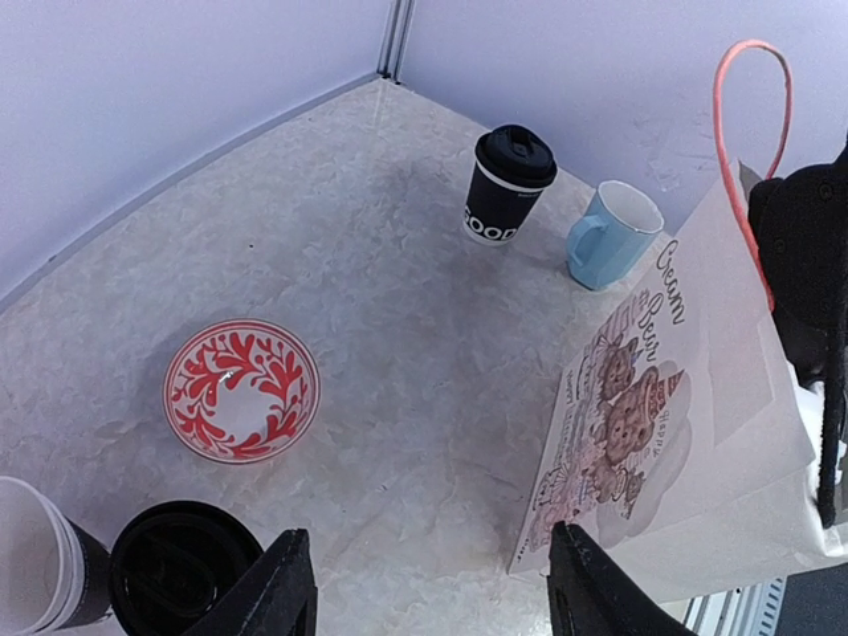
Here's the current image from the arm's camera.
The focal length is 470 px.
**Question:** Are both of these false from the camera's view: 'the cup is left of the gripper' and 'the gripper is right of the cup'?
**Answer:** yes

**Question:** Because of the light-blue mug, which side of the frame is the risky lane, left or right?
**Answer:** right

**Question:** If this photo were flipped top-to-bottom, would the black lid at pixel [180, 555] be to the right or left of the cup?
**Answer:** left

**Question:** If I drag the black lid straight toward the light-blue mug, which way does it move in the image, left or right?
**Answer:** right

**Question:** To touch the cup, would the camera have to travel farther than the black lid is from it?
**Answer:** yes

